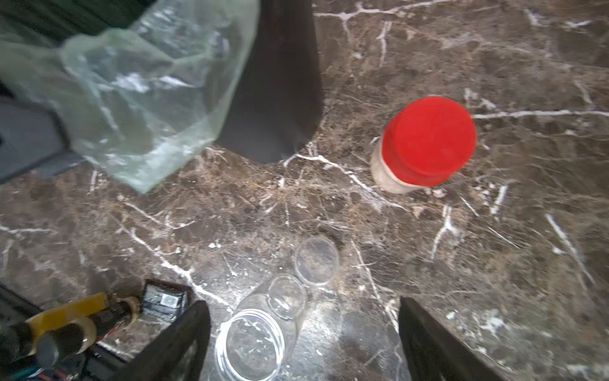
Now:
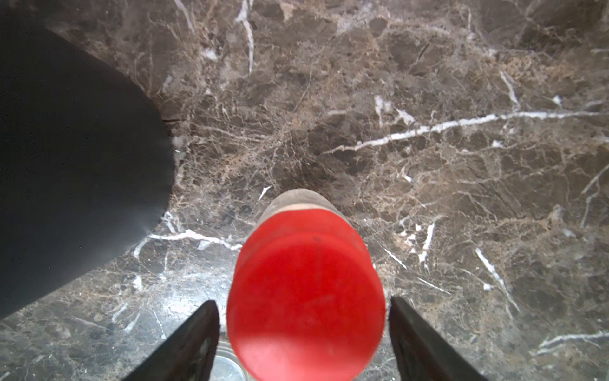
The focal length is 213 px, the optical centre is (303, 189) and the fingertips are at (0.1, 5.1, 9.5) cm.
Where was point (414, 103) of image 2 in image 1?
[496, 96]
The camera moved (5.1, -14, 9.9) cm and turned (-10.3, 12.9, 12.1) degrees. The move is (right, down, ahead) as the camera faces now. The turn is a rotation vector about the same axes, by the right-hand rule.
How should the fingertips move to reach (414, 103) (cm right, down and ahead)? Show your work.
In image 1: (496, 96)
Lens distortion: small
With the camera's turn undone = (496, 96) rotated by (10.3, -12.9, -12.1) degrees = (413, 32)
Disparity in y = 32 - 103 = -71 px
Pixels from centre = 32 - 189 = -157 px
Depth = (focal length × move down - pixels from centre × move ahead) / disparity = (213 × (-14) - (-157) × 9.9) / (-71) = (-2982 - (-1554.3)) / (-71) = -1427.7 / (-71) = 20.1 cm
Right of the camera ≈ 10.4 cm
Down from the camera ≈ -7.5 cm
Offset = (right, down, depth) - fingertips = (10.4, -7.5, 20.1) - (0.1, 5.1, 9.5) = (10.3, -12.6, 10.6) cm
Between the fingers? no
